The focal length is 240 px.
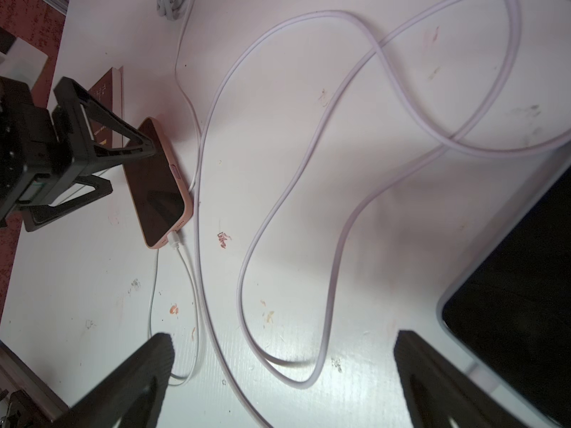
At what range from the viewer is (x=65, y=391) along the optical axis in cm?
32.9

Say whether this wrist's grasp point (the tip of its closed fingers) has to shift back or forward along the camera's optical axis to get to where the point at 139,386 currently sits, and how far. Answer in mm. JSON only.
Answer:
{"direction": "back", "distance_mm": 21}

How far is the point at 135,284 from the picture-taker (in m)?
0.291

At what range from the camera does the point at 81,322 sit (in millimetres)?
334

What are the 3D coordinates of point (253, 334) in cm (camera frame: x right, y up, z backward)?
(-2.8, -9.7, -20.9)

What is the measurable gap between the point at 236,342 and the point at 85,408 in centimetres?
16.7

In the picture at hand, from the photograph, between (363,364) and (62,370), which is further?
(62,370)

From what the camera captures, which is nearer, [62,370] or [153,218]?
[153,218]

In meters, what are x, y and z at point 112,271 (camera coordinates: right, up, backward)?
(-0.232, -0.071, -0.316)

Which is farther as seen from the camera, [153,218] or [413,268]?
[153,218]

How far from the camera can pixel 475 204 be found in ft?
0.493

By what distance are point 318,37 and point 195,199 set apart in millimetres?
193

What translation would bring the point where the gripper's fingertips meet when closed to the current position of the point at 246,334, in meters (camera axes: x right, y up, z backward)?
(-0.033, -0.048, -0.113)

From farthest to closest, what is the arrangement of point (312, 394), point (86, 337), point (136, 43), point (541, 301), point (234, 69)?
point (136, 43)
point (86, 337)
point (234, 69)
point (312, 394)
point (541, 301)

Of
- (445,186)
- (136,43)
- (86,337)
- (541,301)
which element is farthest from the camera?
(136,43)

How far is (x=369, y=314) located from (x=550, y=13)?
0.671 feet

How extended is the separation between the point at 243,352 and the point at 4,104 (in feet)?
0.809

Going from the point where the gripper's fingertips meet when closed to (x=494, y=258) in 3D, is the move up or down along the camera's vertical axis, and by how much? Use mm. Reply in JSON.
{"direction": "up", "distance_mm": 26}

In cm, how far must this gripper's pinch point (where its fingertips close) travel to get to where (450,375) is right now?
5.6

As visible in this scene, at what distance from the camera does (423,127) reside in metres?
0.168

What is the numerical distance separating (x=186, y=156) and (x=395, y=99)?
0.732ft

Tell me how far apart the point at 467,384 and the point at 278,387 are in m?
0.157

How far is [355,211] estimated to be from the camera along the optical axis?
0.182m

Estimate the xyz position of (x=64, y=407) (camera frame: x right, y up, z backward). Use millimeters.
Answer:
(-305, -248, -325)

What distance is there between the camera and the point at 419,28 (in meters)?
0.179

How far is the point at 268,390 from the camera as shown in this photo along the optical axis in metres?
0.195

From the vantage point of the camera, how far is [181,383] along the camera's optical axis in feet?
0.779
